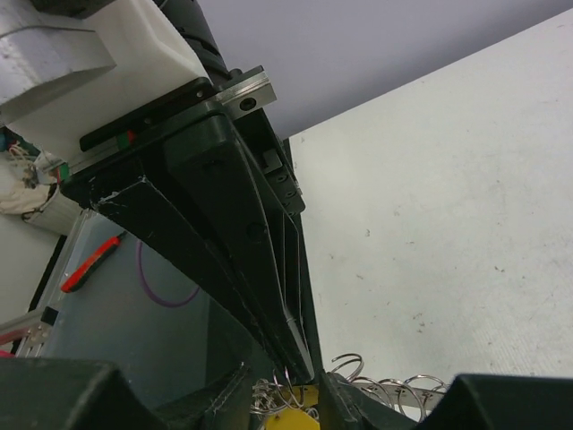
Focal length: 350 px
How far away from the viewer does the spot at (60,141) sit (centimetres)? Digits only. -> 10.6
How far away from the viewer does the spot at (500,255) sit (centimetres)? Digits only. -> 37.3
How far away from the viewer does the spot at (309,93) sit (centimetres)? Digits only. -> 71.7
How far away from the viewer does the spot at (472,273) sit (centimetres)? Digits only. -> 37.5
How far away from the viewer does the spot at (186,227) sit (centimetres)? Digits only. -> 12.2
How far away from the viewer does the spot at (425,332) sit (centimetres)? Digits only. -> 36.1
